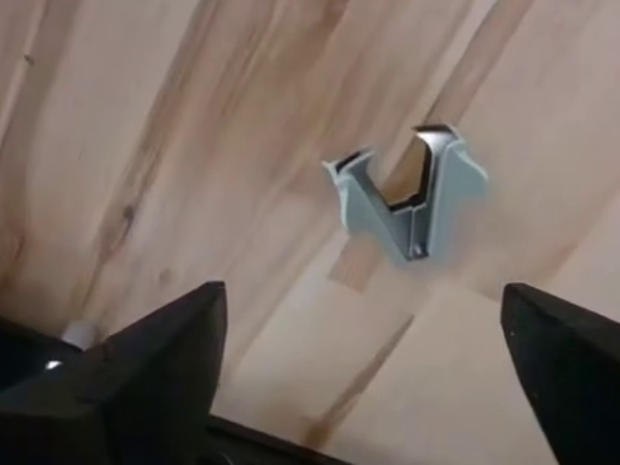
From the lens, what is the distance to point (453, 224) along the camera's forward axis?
198mm

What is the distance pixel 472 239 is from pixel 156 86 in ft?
0.446

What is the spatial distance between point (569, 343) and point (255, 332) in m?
0.149

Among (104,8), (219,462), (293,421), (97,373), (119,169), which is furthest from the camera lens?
(293,421)

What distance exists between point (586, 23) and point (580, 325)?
0.141 metres

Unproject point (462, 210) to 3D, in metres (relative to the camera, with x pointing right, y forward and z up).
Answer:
(0.062, 0.196, 0.009)

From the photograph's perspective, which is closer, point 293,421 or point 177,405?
point 177,405

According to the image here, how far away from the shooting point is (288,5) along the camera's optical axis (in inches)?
6.37

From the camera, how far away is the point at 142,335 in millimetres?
78

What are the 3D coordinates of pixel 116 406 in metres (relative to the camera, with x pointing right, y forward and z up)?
(-0.024, 0.062, -0.022)

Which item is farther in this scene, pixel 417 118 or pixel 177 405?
pixel 417 118

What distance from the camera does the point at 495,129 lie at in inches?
7.26

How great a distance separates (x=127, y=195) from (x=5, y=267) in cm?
5.7

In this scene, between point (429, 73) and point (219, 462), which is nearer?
point (429, 73)

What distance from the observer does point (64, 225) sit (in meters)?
0.184

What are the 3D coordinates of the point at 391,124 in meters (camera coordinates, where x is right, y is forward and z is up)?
(0.030, 0.180, 0.040)

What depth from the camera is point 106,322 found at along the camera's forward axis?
7.93 inches

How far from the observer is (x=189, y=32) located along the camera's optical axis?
0.162 m

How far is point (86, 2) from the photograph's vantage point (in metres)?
0.157

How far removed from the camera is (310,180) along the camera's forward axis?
18.6 centimetres

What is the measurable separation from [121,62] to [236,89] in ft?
0.128

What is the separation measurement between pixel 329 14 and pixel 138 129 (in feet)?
0.255

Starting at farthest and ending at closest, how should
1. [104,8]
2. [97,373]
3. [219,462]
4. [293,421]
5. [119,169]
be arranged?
[293,421] > [219,462] > [119,169] > [104,8] > [97,373]
